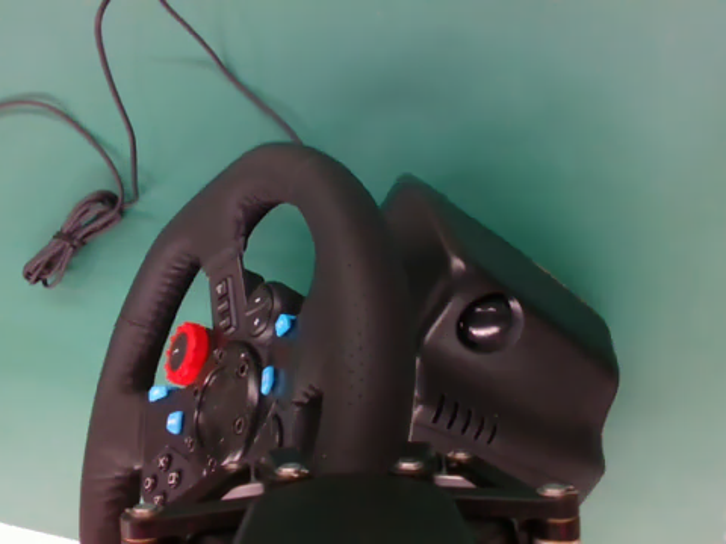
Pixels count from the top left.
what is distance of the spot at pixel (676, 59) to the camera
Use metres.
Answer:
0.417 metres
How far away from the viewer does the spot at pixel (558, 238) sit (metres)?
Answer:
0.452 metres
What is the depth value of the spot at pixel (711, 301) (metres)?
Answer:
0.434 metres
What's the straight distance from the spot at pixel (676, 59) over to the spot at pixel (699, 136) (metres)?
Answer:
0.048 metres
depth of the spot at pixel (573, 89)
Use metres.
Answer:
0.435 metres
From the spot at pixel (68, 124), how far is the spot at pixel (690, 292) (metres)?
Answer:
0.466 metres
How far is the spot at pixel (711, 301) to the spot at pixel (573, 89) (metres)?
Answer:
0.159 metres
